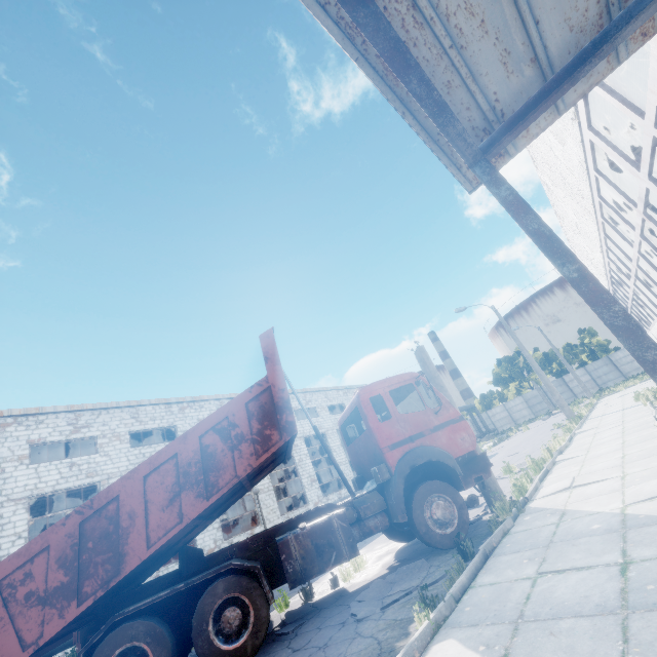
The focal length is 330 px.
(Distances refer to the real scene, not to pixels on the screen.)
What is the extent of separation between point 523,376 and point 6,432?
183 ft

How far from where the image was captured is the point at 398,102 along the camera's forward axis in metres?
1.39

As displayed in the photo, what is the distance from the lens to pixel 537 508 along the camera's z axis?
6969 mm

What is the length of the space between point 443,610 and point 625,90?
6.59 m

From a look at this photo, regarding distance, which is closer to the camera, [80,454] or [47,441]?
[47,441]

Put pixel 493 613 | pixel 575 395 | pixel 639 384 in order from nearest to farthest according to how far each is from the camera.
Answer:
pixel 493 613 < pixel 639 384 < pixel 575 395

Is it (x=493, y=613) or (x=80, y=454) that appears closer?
(x=493, y=613)

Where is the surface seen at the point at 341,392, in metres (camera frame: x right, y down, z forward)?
(1.41, 7.06, 36.12)

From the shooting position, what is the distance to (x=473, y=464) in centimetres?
740

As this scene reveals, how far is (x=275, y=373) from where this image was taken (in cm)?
767

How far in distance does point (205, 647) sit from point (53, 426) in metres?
17.8

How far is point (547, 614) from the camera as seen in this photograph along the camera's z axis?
3.40 meters

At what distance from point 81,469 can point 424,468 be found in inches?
737

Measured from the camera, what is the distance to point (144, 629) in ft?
17.5

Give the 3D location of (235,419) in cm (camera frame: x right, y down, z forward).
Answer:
(-198, 194, 701)

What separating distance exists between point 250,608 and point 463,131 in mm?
7345

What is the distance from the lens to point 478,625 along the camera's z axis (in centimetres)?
372

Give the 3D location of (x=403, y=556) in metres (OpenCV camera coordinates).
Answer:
(1.77, 5.35, 7.70)

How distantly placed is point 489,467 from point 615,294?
1400 centimetres

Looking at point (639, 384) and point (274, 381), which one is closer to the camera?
point (274, 381)

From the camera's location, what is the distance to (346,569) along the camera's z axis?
775 centimetres

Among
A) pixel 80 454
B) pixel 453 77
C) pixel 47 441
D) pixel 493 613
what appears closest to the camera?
pixel 453 77

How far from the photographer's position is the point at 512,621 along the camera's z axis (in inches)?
139
